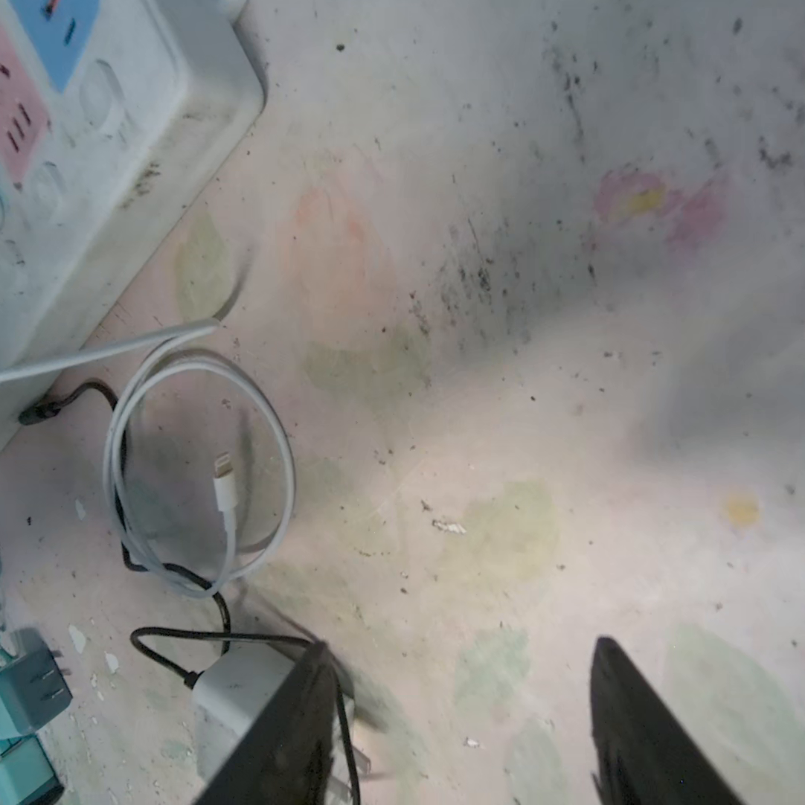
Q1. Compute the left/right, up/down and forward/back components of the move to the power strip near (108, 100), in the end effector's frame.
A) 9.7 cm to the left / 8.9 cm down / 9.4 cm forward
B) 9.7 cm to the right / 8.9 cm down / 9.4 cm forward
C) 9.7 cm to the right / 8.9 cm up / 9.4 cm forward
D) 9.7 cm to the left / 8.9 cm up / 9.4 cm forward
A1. D) 9.7 cm to the left / 8.9 cm up / 9.4 cm forward

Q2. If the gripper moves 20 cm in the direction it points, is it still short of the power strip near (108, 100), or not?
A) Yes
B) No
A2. B) No

